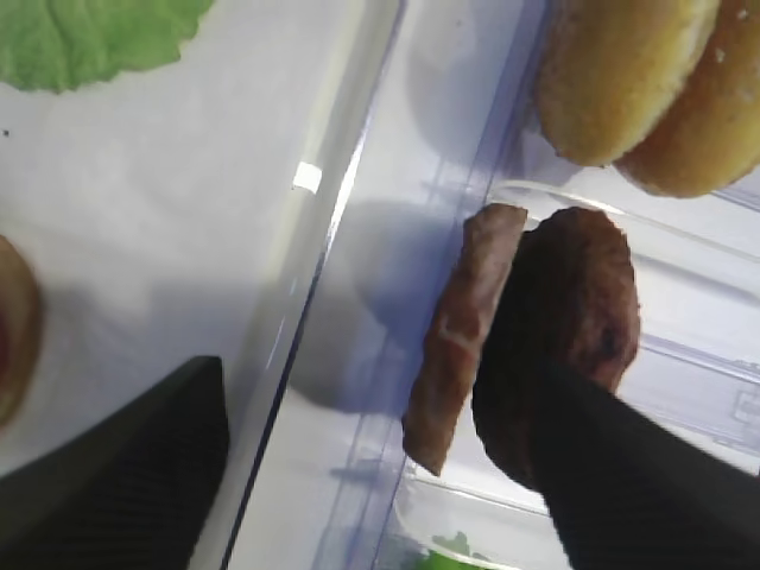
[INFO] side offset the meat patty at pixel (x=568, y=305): 5.4 cm right
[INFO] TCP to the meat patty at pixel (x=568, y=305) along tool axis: 4.7 cm
